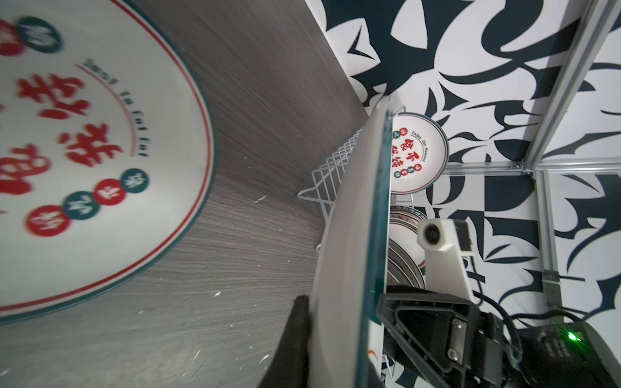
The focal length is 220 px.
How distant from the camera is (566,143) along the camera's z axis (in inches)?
24.13

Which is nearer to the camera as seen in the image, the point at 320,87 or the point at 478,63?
the point at 320,87

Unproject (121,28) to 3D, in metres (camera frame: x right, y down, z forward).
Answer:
(-0.137, -0.104, 0.151)

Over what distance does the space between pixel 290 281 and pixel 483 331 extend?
0.252 metres

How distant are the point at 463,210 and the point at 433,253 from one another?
71.1 cm

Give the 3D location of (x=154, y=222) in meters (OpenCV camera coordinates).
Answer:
(-0.124, 0.026, 0.165)

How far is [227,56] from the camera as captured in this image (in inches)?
10.07

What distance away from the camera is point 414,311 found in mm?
193

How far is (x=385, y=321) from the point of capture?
158 mm

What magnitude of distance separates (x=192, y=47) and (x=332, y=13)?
0.305 meters

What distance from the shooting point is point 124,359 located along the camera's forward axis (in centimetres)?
18.0

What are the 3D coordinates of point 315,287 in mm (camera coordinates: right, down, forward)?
(0, 34, 78)

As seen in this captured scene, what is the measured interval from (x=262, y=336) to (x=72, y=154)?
0.282 m

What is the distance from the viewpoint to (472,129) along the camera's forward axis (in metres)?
0.652

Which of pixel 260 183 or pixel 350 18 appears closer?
pixel 260 183

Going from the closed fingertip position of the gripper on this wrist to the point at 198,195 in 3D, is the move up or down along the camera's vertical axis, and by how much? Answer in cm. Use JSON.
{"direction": "up", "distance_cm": 4.3}

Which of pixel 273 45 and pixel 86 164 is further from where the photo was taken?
pixel 273 45

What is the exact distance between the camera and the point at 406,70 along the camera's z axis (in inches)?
20.11

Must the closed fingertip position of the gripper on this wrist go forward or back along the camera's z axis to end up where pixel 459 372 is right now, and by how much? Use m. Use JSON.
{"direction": "forward", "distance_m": 0.063}

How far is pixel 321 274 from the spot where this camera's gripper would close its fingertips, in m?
0.028

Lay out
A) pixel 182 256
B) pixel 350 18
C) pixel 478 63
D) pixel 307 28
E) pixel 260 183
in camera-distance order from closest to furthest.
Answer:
pixel 182 256, pixel 260 183, pixel 307 28, pixel 350 18, pixel 478 63

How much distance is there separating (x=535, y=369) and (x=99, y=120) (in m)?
0.386

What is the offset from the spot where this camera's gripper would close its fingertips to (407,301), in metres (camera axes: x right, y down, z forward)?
(0.071, 0.034, 0.075)

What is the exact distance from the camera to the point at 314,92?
1.334 feet

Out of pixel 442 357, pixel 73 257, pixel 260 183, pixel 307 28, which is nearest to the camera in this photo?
pixel 73 257

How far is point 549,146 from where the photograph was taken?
641 millimetres

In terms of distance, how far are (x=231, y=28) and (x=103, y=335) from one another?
30.7cm
